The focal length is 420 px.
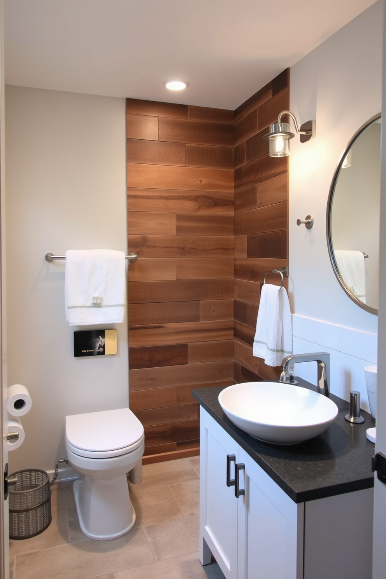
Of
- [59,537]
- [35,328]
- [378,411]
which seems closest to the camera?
[378,411]

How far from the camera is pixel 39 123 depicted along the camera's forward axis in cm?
240

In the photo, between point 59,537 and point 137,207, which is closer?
point 59,537

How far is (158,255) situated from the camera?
2652 millimetres

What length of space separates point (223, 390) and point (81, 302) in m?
1.12

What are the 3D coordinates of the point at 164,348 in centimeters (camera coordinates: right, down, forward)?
(-18, 38, 271)

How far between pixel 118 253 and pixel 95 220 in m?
0.27

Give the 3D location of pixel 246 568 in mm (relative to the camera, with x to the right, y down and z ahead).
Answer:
(183, 956, 1423)

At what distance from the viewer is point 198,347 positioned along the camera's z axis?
279 centimetres

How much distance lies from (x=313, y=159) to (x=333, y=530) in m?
1.52

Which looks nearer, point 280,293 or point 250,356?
point 280,293

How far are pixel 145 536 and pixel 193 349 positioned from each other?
3.68 ft

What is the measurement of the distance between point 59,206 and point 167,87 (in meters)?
0.93

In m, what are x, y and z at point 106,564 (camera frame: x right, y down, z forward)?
(-0.39, 1.23, 1.86)

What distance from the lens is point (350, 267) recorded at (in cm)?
173

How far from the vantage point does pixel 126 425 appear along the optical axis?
222 cm

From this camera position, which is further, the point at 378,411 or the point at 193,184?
the point at 193,184

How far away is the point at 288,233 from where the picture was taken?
85.6 inches

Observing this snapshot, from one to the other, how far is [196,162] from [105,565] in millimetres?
2271

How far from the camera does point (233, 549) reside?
1497 mm

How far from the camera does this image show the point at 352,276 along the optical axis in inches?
67.5

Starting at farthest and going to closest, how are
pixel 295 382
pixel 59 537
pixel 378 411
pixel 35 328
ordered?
pixel 35 328
pixel 59 537
pixel 295 382
pixel 378 411

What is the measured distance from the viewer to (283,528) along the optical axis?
3.89ft
